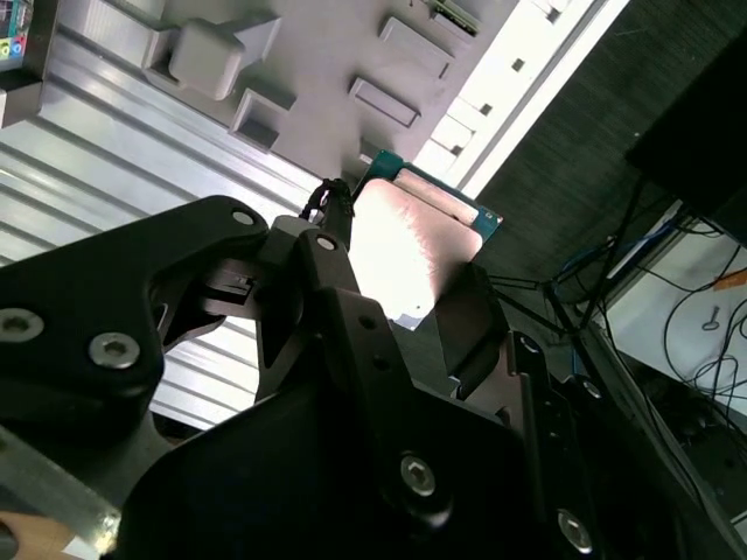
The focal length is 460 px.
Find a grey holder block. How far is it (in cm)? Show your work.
Position in the image: (403, 37)
Edge pixels: (384, 26), (446, 68)
Apparent size = sqrt((446 - 384)^2 + (68 - 26)^2) = 75 px
True size ≈ 5.4 cm
Distance = focal length * true size / apparent size = 460 * 5.4 / 75 = 33.1 cm
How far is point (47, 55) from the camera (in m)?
0.34
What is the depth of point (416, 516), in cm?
5.9
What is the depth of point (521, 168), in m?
1.26
